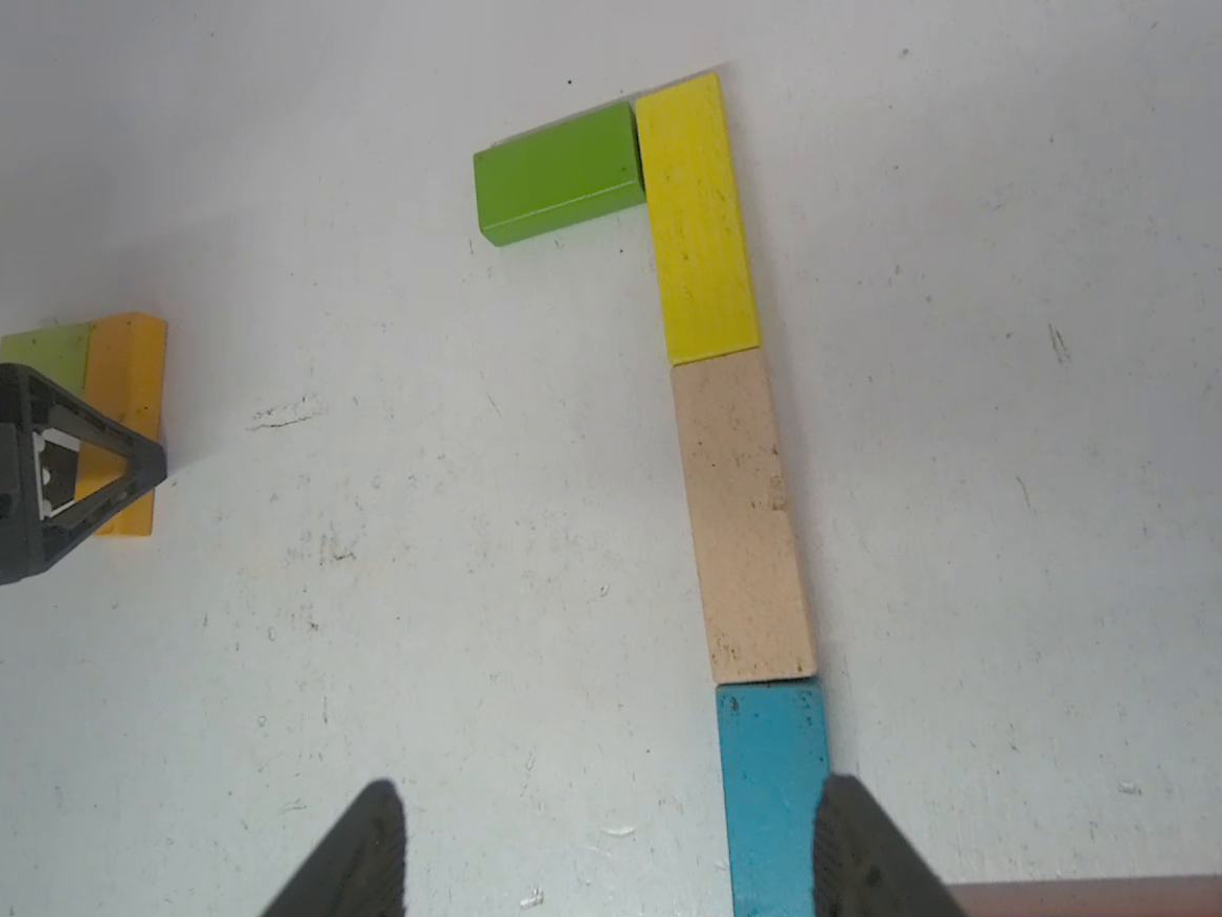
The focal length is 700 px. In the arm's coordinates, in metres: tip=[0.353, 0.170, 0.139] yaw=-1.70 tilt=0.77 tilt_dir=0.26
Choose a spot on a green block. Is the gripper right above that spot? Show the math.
Green block: pixel (556, 171)
Where the gripper would land: (716, 707)
Error right in the image ≈ -0.045 m
Error up in the image ≈ 0.159 m
Image right, in the arm's axes = (cos(yaw), sin(yaw)) = (cos(-1.70), sin(-1.70)) = (-0.129, -0.992)
Image up, in the arm's axes = (-sin(yaw), cos(yaw)) = (0.992, -0.129)
Move = error right · image right + error up · image up = -0.045 · (-0.129, -0.992) + 0.159 · (0.992, -0.129) = (0.164, 0.024) m
Goal = tip + move = (0.353, 0.170) + (0.164, 0.024) = (0.517, 0.194) m
Distance to move = √(0.164² + 0.024²) = 0.166 m
Lined up (within 0.02 m)? 0.166 ≥ 0.02, so no
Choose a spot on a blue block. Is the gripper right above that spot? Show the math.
Blue block: pixel (776, 809)
Where the gripper would land: (716, 707)
Error right in the image ≈ 0.015 m
Error up in the image ≈ -0.023 m
Image right, in the arm's axes = (cos(yaw), sin(yaw)) = (cos(-1.70), sin(-1.70)) = (-0.129, -0.992)
Image up, in the arm's axes = (-sin(yaw), cos(yaw)) = (0.992, -0.129)
Move = error right · image right + error up · image up = 0.015 · (-0.129, -0.992) + (-0.023) · (0.992, -0.129) = (-0.025, -0.012) m
Goal = tip + move = (0.353, 0.170) + (-0.025, -0.012) = (0.328, 0.158) m
Distance to move = √((-0.025)² + (-0.012)²) = 0.028 m
Lined up (within 0.02 m)? 0.028 ≥ 0.02, so no
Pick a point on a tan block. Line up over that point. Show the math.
Tan block: pixel (742, 516)
Where the gripper would land: (716, 707)
Error right in the image ≈ 0.010 m
Error up in the image ≈ 0.049 m
Image right, in the arm's axes = (cos(yaw), sin(yaw)) = (cos(-1.70), sin(-1.70)) = (-0.129, -0.992)
Image up, in the arm's axes = (-sin(yaw), cos(yaw)) = (0.992, -0.129)
Move = error right · image right + error up · image up = 0.010 · (-0.129, -0.992) + 0.049 · (0.992, -0.129) = (0.047, -0.016) m
Goal = tip + move = (0.353, 0.170) + (0.047, -0.016) = (0.400, 0.154) m
Distance to move = √(0.047² + (-0.016)²) = 0.050 m
Lined up before moving (within 0.02 m)? 0.050 ≥ 0.02, so no
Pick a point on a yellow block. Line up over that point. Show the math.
Yellow block: pixel (696, 217)
Where the gripper would land: (716, 707)
Error right in the image ≈ 0.001 m
Error up in the image ≈ 0.137 m
Image right, in the arm's axes = (cos(yaw), sin(yaw)) = (cos(-1.70), sin(-1.70)) = (-0.129, -0.992)
Image up, in the arm's axes = (-sin(yaw), cos(yaw)) = (0.992, -0.129)
Move = error right · image right + error up · image up = 0.001 · (-0.129, -0.992) + 0.137 · (0.992, -0.129) = (0.136, -0.019) m
Goal = tip + move = (0.353, 0.170) + (0.136, -0.019) = (0.489, 0.151) m
Distance to move = √(0.136² + (-0.019)²) = 0.137 m
Lined up before moving (within 0.02 m)? 0.137 ≥ 0.02, so no
